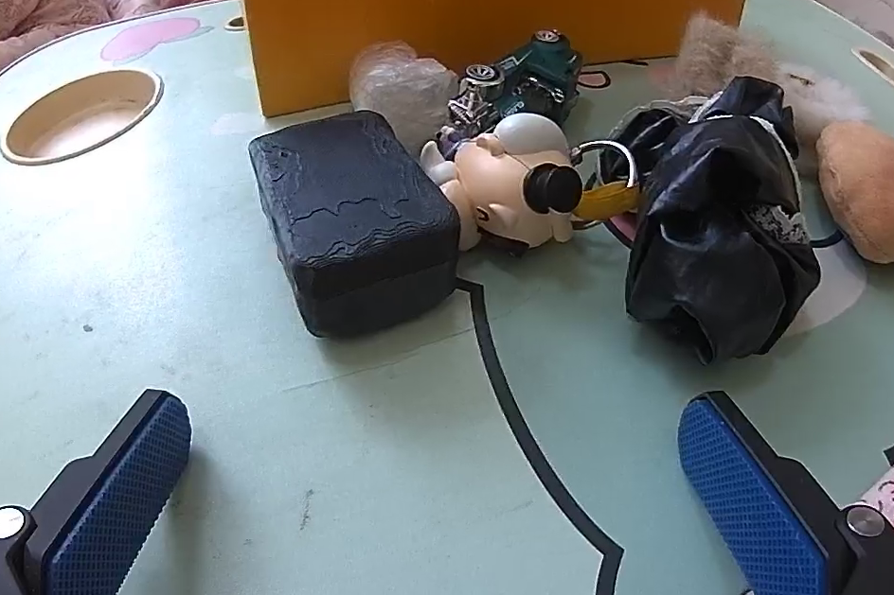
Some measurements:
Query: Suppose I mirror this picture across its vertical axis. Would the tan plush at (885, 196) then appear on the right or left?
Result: left
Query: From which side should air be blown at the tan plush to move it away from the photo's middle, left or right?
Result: left
